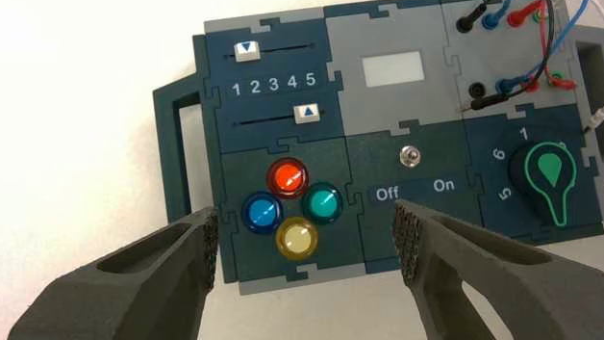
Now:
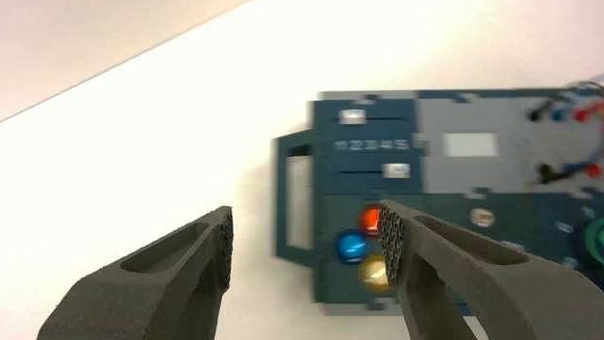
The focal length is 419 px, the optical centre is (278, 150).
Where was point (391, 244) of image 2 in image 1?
on the gripper
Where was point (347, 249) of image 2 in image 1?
[258, 216]
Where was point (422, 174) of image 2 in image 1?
[338, 114]
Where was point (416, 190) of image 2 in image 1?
[333, 133]
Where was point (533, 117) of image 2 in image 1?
[462, 26]
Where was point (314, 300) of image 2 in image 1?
[228, 279]
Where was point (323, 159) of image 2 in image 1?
[219, 109]
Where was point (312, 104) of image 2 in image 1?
[199, 39]
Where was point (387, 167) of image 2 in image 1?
[296, 109]
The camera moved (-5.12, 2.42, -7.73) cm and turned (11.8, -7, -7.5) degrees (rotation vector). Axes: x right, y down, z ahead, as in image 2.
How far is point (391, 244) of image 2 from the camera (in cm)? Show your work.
Match in image 1: it moves with the camera, so can't triangulate
Depth ≈ 13.4 cm
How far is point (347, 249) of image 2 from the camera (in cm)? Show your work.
Match in image 1: (258, 216)
Lens distortion: small
With the camera's turn undone = (258, 216) rotated by (-11.8, 7, 7.5) degrees = (295, 309)
Shift in y = 309 − 249 = 60 px
Pixels from centre = 309 − 150 = 159 px
Depth = (focal length × move down − pixels from centre × move ahead) ÷ shift = (419 × 2.42 − 159 × (-7.73)) ÷ 60 = (1013.98 − (-1229.07)) ÷ 60 = 2243.05 ÷ 60 = 37.4 cm
